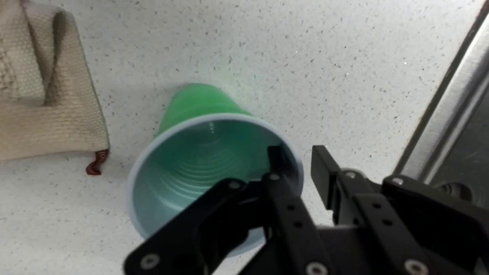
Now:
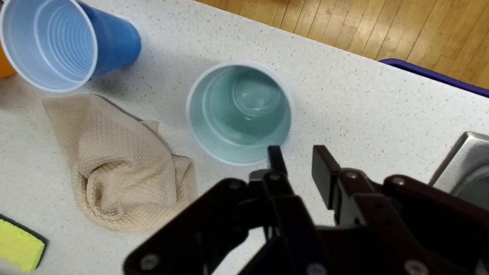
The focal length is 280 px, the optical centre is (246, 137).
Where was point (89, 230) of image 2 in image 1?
out of view
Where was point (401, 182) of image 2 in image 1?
on the gripper
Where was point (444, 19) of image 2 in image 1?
out of view
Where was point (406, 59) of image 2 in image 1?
out of view
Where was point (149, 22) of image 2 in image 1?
out of view
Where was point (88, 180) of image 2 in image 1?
out of view
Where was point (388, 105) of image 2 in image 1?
out of view
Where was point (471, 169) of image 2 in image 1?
out of view
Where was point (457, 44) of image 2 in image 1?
out of view
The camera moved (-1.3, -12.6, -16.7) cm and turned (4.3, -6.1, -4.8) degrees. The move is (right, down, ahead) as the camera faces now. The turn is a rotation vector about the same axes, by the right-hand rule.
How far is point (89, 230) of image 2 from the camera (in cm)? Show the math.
Match in image 1: out of view, so can't triangulate
Depth ≈ 47.0 cm
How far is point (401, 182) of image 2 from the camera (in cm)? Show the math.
Match in image 1: it moves with the camera, so can't triangulate
Depth ≈ 11.8 cm
